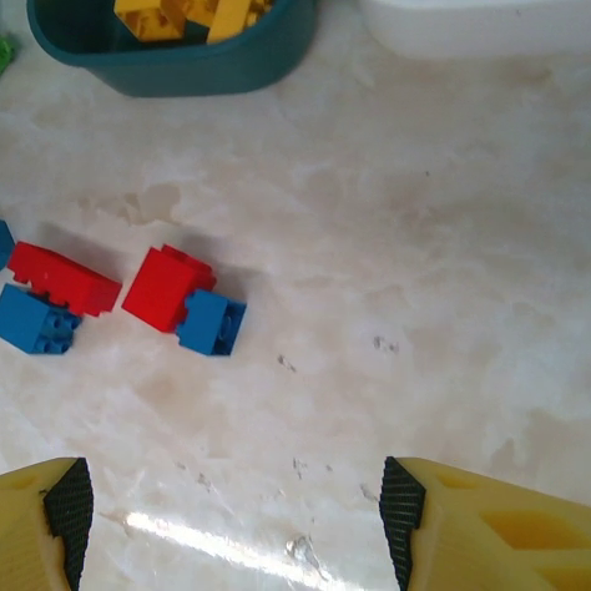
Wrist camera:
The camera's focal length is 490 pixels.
Suppose the right side of the image were blacked out. Would the part of the teal tub at (77, 29) be hidden?
=> No.
If I tell the robot to shift its gripper leftward in the camera frame, will that help it reach the red lego at (52, 276)?
=> Yes.
